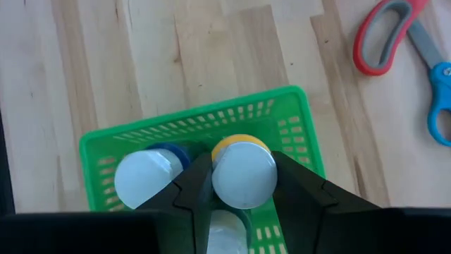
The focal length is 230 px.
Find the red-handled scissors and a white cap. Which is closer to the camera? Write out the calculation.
Red-handled scissors: at (411, 11), depth ≈ 18.3 cm
White cap: at (244, 171), depth ≈ 9.0 cm
Depths: 9.0 < 18.3
Closer to the camera: white cap
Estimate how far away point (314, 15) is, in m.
0.200
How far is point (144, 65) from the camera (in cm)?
21.2
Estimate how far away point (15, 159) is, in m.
0.219
